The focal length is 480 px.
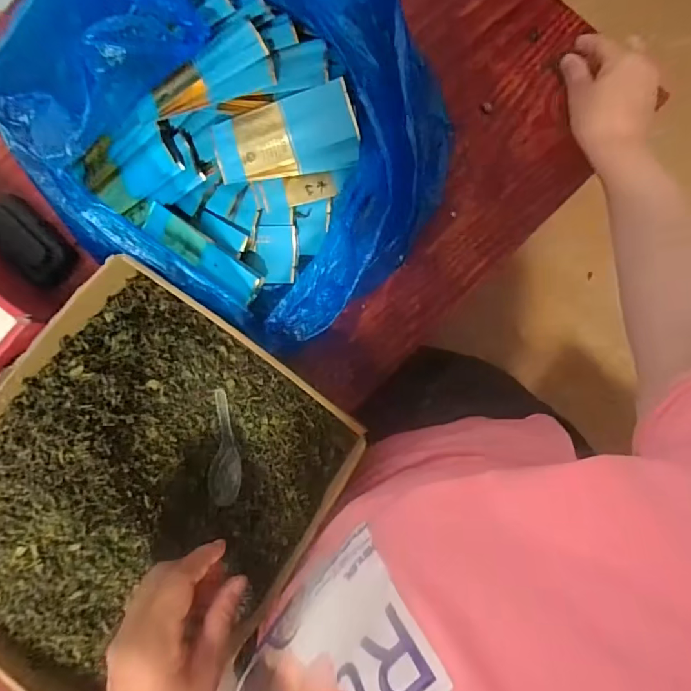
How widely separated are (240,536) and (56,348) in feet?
0.774

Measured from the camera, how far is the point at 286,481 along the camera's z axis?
422 millimetres

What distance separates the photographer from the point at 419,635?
0.223 meters

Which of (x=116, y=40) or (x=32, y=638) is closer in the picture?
(x=116, y=40)

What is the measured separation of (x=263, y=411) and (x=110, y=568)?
0.171m

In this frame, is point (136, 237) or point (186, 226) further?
point (186, 226)

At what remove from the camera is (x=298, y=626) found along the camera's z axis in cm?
28.1

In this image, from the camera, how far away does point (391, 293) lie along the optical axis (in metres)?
0.487

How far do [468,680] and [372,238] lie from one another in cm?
31.6

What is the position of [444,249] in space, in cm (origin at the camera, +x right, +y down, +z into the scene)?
(10.1, -9.9, 49.2)

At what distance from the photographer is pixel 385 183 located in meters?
0.404

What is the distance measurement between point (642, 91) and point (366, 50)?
0.240 meters

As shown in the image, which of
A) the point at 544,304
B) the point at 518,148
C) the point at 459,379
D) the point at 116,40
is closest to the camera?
the point at 116,40

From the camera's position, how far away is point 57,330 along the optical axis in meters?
0.422

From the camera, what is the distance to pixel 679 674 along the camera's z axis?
0.160 meters

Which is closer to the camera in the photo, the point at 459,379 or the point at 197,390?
the point at 197,390

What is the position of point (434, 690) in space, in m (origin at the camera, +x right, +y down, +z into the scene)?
(0.036, 0.141, 0.206)

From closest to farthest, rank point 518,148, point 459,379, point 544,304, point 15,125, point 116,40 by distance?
point 116,40 → point 15,125 → point 518,148 → point 459,379 → point 544,304

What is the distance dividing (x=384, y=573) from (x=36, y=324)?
34.4cm

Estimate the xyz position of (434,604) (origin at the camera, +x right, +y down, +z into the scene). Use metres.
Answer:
(0.040, 0.118, 0.227)

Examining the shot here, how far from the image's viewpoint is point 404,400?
0.541 m

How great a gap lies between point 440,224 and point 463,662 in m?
0.388

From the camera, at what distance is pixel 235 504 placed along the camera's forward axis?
45.2cm
